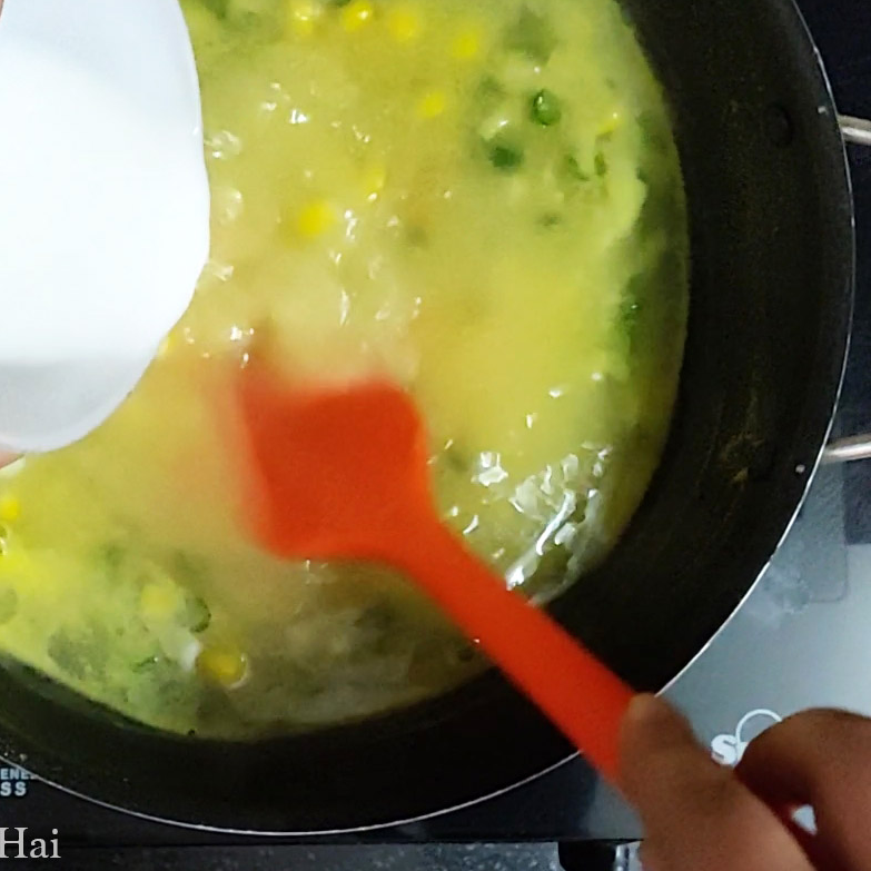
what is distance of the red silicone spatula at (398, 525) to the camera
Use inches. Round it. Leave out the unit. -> 19
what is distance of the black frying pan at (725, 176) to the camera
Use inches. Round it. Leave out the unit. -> 19
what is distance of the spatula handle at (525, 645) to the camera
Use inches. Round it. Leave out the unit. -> 17
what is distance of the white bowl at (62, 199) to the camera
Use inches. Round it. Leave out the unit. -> 16
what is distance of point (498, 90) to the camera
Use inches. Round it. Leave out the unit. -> 19
